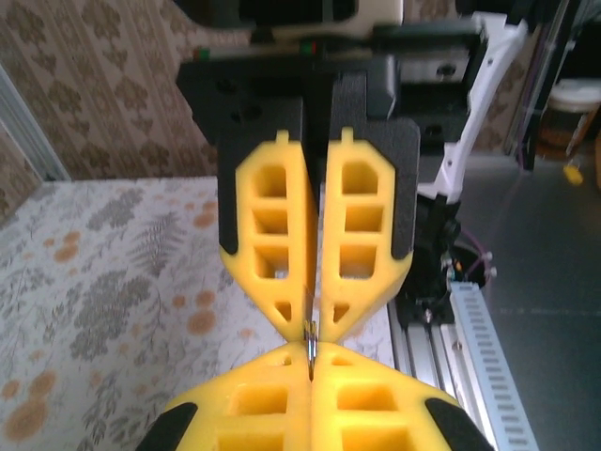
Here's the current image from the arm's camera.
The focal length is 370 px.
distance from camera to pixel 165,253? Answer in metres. around 0.610 metres
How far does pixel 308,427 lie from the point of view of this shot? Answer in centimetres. around 5.8 centimetres
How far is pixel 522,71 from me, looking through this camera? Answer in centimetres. around 64.9 centimetres
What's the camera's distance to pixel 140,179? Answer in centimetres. around 77.7 centimetres
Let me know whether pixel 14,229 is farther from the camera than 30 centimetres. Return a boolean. true
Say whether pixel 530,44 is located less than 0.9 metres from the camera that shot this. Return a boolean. true
